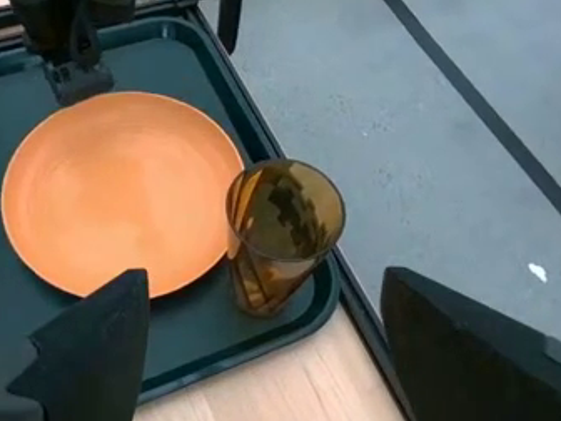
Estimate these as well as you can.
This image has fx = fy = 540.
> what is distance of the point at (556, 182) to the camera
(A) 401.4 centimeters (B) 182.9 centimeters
B
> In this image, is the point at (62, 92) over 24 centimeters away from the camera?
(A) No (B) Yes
B
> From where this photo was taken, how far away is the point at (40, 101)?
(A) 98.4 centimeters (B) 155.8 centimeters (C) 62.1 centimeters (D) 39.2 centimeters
C
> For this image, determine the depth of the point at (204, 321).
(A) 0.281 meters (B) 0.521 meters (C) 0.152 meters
B
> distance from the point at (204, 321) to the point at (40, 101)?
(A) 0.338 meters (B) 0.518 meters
A
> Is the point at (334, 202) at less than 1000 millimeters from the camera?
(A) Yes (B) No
A
